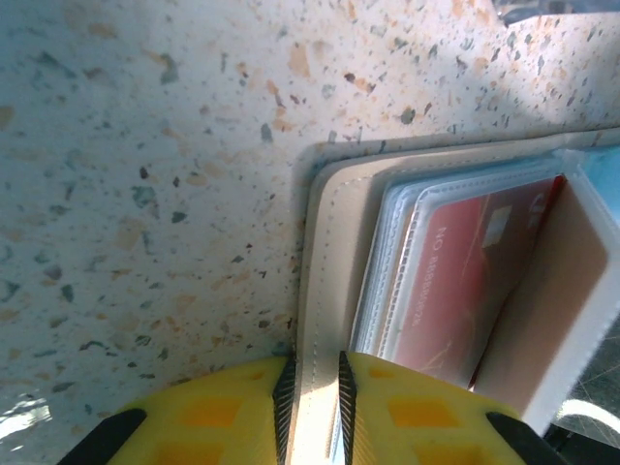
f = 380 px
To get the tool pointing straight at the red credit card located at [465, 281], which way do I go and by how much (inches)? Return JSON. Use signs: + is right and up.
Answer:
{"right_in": 1.5, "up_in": 0.7}
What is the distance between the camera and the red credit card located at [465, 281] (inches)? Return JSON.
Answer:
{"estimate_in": 3.8}
